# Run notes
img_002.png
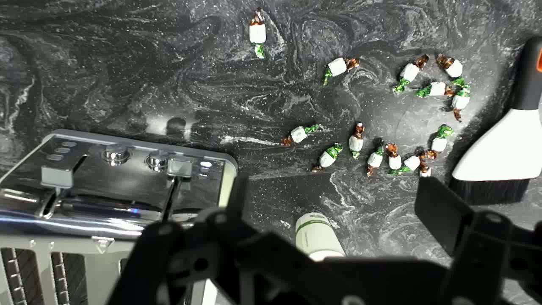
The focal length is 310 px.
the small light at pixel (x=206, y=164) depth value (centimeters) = 44
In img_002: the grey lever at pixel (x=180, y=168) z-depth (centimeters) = 41
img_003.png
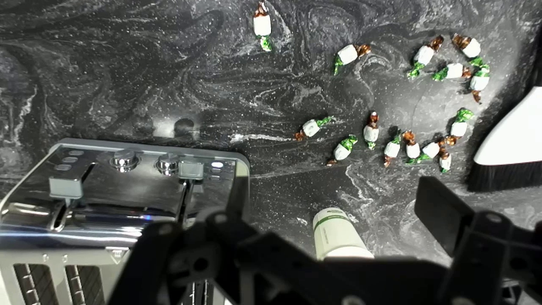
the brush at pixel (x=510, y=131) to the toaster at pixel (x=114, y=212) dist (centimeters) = 57
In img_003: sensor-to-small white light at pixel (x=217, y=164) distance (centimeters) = 42
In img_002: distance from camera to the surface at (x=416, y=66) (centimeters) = 44
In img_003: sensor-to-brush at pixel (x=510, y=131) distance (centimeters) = 48
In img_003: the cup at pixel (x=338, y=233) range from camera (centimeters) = 47
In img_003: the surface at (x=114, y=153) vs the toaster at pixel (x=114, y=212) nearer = toaster at pixel (x=114, y=212)
